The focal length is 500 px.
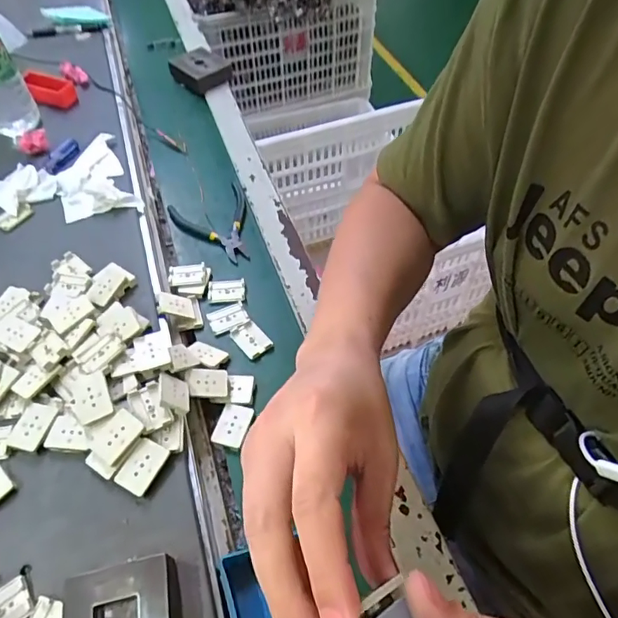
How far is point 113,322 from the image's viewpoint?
0.433 m

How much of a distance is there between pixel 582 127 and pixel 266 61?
1.340 metres

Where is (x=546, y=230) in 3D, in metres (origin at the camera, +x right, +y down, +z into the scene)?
(0.143, -0.047, 0.305)

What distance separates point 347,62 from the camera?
1.549m

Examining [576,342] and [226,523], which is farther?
[226,523]

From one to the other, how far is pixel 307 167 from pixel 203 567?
77.3 cm

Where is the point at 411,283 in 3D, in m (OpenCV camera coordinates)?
(0.079, -0.020, 0.389)

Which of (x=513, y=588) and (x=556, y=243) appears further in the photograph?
(x=513, y=588)

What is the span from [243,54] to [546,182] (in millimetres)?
1310

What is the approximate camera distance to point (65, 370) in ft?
1.382

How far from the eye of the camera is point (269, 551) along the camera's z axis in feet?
0.612

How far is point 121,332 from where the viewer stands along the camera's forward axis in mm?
427

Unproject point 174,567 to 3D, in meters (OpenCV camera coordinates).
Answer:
(-0.089, 0.170, 0.331)

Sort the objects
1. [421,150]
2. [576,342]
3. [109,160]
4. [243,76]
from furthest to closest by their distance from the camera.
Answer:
[243,76], [109,160], [421,150], [576,342]

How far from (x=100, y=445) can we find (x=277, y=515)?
0.237m

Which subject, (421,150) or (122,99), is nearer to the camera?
(421,150)

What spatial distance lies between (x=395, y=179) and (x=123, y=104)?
46.6cm

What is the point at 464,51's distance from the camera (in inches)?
12.82

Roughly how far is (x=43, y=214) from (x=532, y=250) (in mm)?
495

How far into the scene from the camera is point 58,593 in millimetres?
334

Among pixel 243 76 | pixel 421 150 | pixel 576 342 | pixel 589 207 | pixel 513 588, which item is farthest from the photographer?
pixel 243 76

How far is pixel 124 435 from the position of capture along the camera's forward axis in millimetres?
379

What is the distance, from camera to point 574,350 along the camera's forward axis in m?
0.326
